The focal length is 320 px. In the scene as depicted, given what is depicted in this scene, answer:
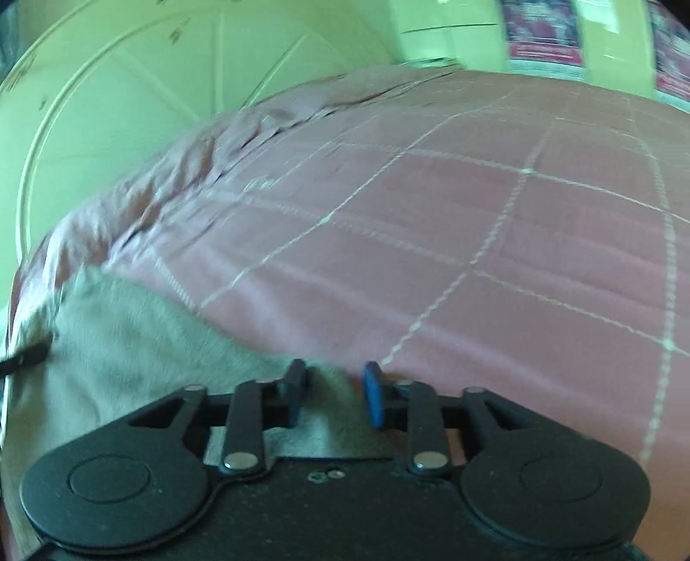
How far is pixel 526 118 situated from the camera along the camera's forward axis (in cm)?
46.1

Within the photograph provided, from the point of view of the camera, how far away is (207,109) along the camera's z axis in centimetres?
88.7

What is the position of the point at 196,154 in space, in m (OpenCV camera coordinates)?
(-0.330, -0.314, 0.620)

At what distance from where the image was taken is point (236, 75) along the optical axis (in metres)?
0.90

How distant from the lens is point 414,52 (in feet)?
4.74

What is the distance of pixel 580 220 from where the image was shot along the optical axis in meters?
0.24

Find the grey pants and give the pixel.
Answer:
[142,345]

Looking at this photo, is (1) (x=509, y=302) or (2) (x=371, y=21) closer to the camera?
(1) (x=509, y=302)

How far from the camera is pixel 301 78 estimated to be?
1.10 meters

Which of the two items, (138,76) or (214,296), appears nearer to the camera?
(214,296)

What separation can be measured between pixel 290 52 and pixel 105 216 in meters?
0.98

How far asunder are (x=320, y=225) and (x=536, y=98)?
0.66 m

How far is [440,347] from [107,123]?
104.0 centimetres

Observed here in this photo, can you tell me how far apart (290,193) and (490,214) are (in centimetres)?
26.7

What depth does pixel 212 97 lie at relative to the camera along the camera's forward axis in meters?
0.88

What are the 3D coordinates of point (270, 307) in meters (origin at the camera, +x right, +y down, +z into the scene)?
(-0.061, 0.010, 0.261)

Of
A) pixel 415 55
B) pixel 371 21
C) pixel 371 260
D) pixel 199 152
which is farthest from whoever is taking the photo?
pixel 415 55

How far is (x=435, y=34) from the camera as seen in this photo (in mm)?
1279
